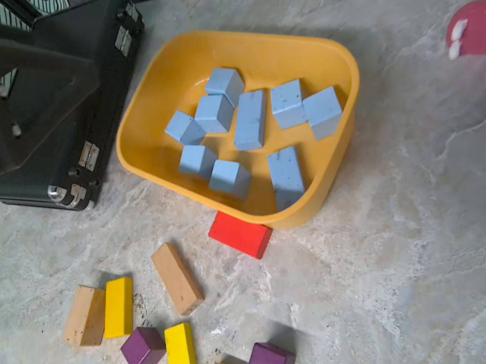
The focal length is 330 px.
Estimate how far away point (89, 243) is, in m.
0.45
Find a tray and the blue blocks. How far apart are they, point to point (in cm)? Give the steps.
Tray: at (252, 49), depth ≈ 34.8 cm
Blue blocks: at (249, 120), depth ≈ 36.4 cm
Offset across the image ≈ 6.5 cm
Depth offset = 36.4 - 34.8 = 1.6 cm
Distance = √(offset across the image² + depth offset²) = √(6.5² + 1.6²) = 6.7 cm
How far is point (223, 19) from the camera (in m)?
0.46
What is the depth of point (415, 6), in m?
0.34
